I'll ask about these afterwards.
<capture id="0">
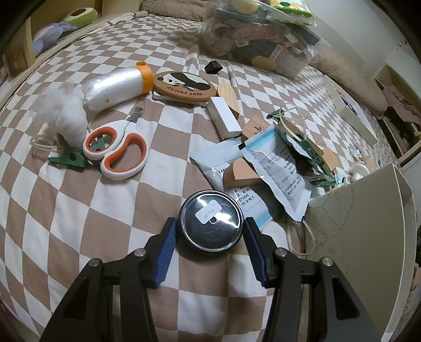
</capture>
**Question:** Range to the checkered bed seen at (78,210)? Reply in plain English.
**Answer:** In camera coordinates, the checkered bed seen at (78,210) has a depth of 0.098 m.

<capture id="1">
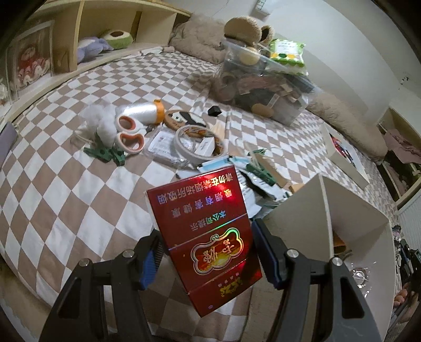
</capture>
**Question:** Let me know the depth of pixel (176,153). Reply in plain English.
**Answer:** The estimated depth of pixel (176,153) from the camera is 0.246 m.

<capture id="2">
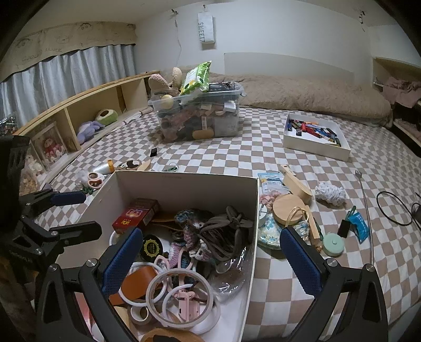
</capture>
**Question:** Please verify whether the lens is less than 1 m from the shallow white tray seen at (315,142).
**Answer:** yep

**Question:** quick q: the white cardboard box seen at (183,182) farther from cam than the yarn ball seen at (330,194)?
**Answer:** nope

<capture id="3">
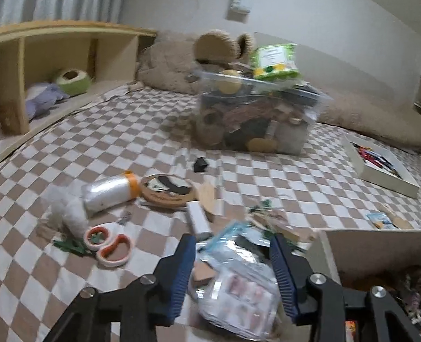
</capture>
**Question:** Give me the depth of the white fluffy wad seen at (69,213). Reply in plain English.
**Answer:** The distance from the camera to the white fluffy wad seen at (69,213) is 0.210 m.

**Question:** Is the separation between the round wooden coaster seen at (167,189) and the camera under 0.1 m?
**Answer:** nope

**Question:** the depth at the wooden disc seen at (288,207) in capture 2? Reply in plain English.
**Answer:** The camera depth at the wooden disc seen at (288,207) in capture 2 is 0.290 m.

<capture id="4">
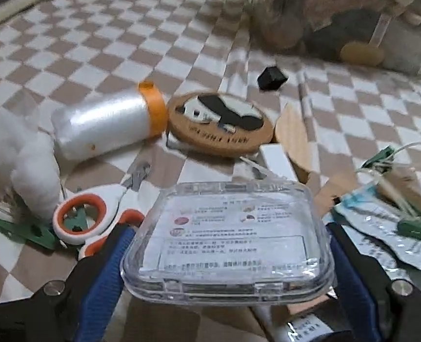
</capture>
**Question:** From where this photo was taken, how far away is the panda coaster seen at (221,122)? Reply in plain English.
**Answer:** The photo places the panda coaster seen at (221,122) at a depth of 0.259 m.

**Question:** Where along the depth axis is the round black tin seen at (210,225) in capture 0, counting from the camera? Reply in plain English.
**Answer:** From where the picture was taken, the round black tin seen at (210,225) in capture 0 is about 0.112 m away.

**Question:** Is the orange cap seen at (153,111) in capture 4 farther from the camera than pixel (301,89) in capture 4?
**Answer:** nope

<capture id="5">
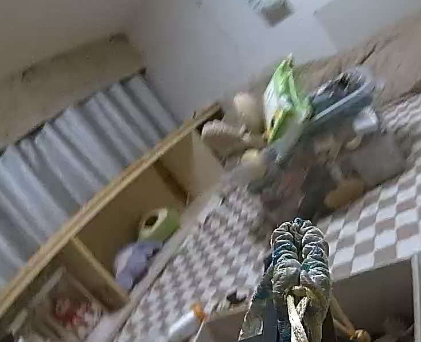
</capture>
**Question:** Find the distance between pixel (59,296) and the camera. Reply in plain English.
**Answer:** Pixel (59,296) lies at roughly 0.929 m from the camera.

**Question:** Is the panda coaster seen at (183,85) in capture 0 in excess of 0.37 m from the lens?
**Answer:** nope

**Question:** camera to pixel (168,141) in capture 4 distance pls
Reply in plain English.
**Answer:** From where the picture was taken, pixel (168,141) in capture 4 is about 0.243 m away.

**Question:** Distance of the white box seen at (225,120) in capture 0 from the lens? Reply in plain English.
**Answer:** The camera's distance to the white box seen at (225,120) in capture 0 comes out to 0.177 m.

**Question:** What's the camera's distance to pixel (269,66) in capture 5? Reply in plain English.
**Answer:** Pixel (269,66) in capture 5 lies at roughly 1.466 m from the camera.

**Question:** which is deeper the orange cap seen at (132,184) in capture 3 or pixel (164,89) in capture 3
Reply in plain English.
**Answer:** Looking at the orange cap seen at (132,184) in capture 3 and pixel (164,89) in capture 3, the one further back is pixel (164,89) in capture 3.

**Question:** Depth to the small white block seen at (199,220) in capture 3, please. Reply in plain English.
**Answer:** The range from the camera to the small white block seen at (199,220) in capture 3 is 0.287 m.

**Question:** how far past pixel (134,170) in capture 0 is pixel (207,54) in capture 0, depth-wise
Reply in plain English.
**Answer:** The offset in depth of pixel (207,54) in capture 0 relative to pixel (134,170) in capture 0 is 0.195 m.

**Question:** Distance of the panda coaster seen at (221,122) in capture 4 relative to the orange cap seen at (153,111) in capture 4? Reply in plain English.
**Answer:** As the crow flies, the orange cap seen at (153,111) in capture 4 to the panda coaster seen at (221,122) in capture 4 is 0.064 m.

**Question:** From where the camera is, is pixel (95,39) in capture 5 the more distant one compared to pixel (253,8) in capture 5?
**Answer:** yep

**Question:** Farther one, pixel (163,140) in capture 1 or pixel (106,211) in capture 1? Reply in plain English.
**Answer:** In terms of distance to the camera, between pixel (163,140) in capture 1 and pixel (106,211) in capture 1 the larger belongs to pixel (163,140) in capture 1.

